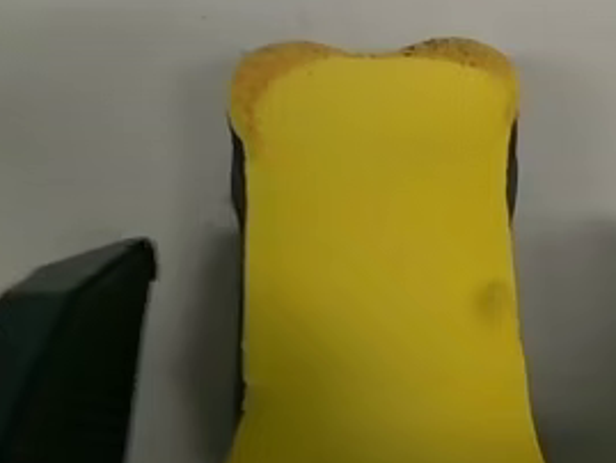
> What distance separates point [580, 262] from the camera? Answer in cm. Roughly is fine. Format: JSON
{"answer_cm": 12}
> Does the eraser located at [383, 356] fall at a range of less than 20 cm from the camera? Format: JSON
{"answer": true}
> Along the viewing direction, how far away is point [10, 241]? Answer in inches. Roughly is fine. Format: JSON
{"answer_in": 5}
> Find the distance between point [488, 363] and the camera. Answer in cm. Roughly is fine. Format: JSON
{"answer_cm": 10}
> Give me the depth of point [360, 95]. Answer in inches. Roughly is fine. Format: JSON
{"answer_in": 4}
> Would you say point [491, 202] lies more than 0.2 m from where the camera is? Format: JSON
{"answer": false}
